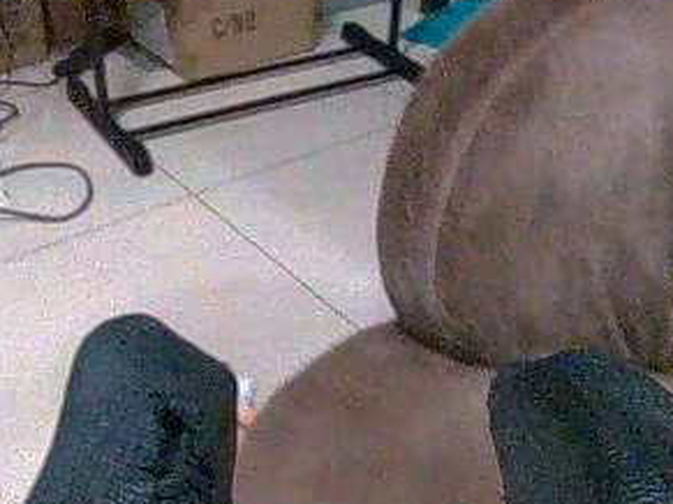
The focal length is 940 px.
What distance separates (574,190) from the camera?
660 mm

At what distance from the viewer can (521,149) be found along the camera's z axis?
2.137 feet

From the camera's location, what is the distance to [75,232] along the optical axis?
1.512 meters

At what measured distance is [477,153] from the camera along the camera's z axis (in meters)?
0.656

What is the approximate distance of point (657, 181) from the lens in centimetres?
66.1

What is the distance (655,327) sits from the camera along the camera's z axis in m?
0.706

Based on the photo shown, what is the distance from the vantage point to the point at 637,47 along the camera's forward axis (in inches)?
25.41

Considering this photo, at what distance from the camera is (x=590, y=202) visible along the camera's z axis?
2.175 ft
